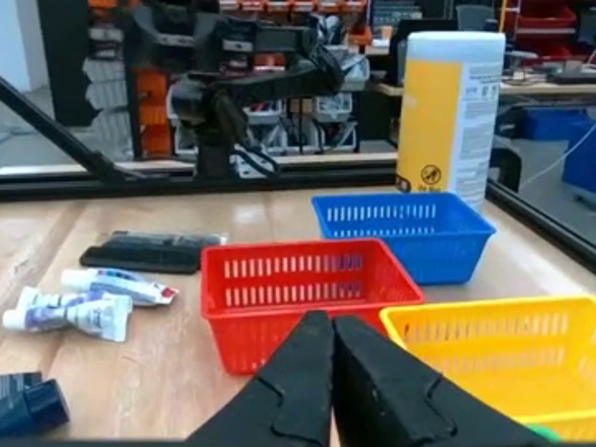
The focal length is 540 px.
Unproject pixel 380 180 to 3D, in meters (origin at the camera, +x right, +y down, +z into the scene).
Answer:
(0.128, -0.067, 0.844)

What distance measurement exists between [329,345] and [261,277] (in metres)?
0.382

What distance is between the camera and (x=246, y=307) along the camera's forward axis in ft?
1.532

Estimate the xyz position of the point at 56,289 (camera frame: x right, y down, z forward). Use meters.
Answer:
(-0.238, 0.065, 0.509)

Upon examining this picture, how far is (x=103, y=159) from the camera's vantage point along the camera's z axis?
761 mm

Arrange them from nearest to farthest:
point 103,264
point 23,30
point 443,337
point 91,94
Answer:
point 443,337, point 103,264, point 91,94, point 23,30

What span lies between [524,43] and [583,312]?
3.739 meters

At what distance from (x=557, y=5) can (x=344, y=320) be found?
13.840ft

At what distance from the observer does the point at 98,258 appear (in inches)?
22.25

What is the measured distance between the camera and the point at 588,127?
10.585 feet

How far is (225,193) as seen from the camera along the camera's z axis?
0.778 metres

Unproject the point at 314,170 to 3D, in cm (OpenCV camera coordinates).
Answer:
(2.5, -8.3, 84.1)

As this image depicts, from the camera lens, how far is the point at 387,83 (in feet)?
8.062

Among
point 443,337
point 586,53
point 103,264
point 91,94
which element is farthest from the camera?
point 586,53

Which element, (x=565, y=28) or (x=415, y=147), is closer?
(x=415, y=147)

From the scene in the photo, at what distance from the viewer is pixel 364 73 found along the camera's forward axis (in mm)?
2422

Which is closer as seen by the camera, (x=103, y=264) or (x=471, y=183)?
(x=103, y=264)

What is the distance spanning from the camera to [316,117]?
2469mm

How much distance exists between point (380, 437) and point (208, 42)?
0.569 metres

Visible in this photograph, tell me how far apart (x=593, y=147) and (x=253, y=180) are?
9.379 ft

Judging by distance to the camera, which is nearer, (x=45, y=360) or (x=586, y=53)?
(x=45, y=360)

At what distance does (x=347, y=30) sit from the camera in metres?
2.338

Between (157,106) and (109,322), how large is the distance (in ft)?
7.597
